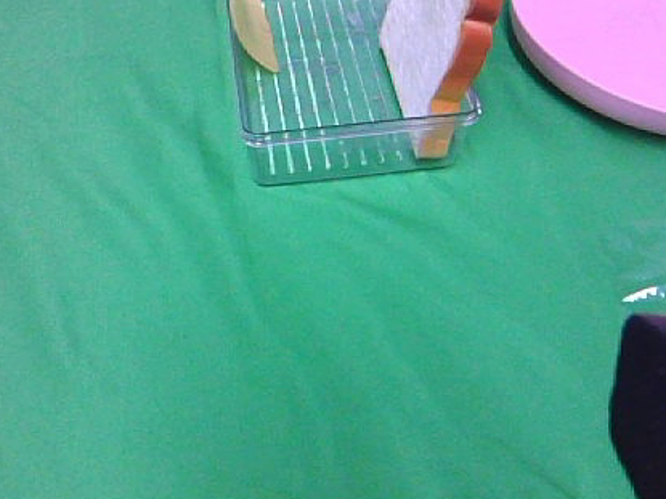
Suppose the camera faces due south. Is the bread @ (438, 10) on the east or west side of the cheese @ (251, 16)? west
After rotating this photo by 180 degrees, is the bread @ (438, 10) to the left or right of the cheese @ (251, 16)? left
